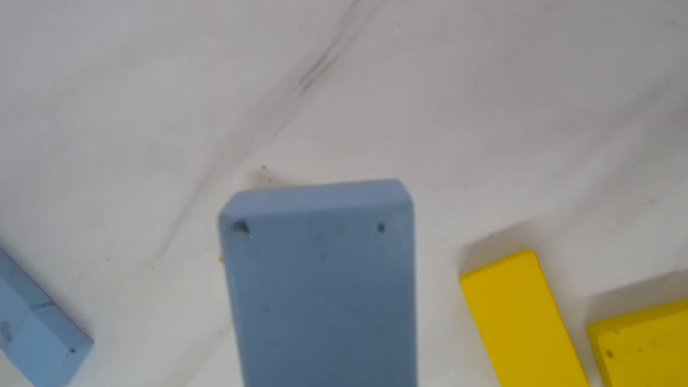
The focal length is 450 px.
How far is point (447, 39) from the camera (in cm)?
18.7
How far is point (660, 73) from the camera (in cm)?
17.2
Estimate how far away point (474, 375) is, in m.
0.192
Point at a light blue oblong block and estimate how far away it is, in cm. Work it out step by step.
Position in the image: (318, 246)
Endpoints: (242, 370), (416, 356)
Apparent size = sqrt((416 - 242)^2 + (370 - 356)^2) = 175 px
Actual size ≈ 2.8 cm
Distance from the camera = focal length * actual size / apparent size = 450 * 2.8 / 175 = 7.2 cm
